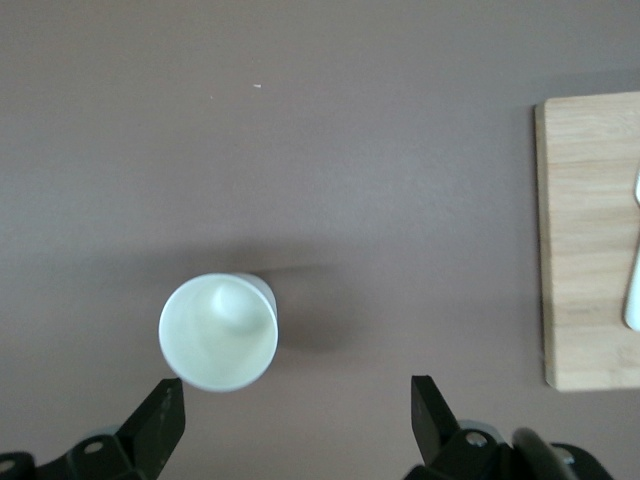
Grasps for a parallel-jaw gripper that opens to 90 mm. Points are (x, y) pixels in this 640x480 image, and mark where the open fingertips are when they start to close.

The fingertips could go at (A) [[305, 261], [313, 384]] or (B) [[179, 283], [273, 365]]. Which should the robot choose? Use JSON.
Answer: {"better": "B", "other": "misses"}

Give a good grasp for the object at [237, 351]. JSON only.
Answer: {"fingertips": [[183, 277], [274, 365]]}

